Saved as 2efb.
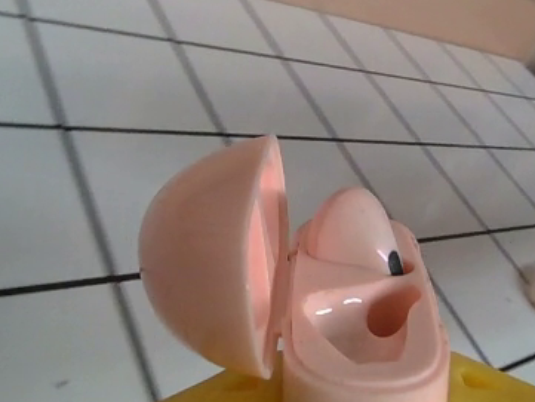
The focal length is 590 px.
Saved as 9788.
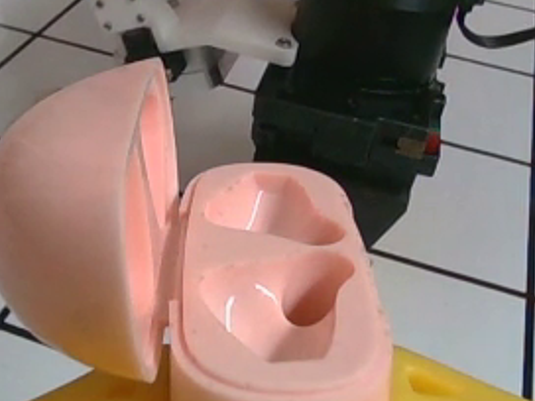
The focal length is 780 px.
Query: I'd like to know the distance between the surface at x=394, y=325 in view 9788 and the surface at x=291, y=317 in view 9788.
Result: ~25.1 cm
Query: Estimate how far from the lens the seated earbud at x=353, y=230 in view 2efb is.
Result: ~8.4 cm
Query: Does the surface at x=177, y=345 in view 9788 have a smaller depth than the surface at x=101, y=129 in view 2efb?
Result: yes
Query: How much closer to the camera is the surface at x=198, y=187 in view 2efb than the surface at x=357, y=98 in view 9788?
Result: 20.0 cm
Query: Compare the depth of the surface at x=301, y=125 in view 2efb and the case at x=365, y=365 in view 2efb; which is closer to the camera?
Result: the case at x=365, y=365 in view 2efb
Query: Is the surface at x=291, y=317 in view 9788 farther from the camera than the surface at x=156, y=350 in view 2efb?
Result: no
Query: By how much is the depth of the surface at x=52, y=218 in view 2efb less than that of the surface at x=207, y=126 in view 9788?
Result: 12.9 cm
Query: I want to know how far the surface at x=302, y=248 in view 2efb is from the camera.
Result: ~8.6 cm
